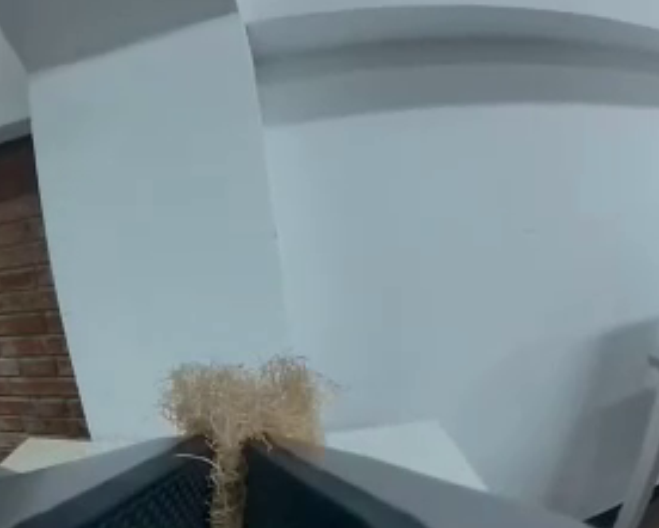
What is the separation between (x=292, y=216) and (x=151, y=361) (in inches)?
15.27

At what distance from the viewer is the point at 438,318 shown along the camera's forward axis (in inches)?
31.55

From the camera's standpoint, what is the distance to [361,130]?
0.716 metres

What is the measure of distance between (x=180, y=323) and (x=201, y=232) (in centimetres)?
15.7

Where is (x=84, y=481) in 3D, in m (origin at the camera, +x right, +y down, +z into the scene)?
(-0.051, 0.050, 0.061)

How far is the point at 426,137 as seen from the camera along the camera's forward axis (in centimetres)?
73.9

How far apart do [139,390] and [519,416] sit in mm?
893

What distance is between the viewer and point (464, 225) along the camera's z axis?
77.9 centimetres

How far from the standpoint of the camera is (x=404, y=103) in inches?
28.43

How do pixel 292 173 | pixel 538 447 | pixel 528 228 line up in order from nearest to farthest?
pixel 292 173 < pixel 528 228 < pixel 538 447

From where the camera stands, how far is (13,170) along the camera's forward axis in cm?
62.2

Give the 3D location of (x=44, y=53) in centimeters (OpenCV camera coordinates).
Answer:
(-46.2, -36.6, 43.0)

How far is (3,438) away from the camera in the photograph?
2.341 feet

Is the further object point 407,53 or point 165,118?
point 407,53

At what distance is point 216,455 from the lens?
0.318 ft

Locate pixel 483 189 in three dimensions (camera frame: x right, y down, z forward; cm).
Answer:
(33.3, -15.4, 77.4)

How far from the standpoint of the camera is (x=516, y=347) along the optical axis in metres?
0.846

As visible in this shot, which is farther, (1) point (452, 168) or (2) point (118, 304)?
(1) point (452, 168)

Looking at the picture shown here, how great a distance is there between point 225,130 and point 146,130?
0.422 feet

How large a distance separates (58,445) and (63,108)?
2.104 ft

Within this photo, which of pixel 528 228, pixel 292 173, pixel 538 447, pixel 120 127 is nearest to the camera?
pixel 120 127

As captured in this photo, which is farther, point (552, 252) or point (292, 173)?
point (552, 252)

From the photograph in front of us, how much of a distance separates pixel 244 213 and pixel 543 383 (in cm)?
84.0
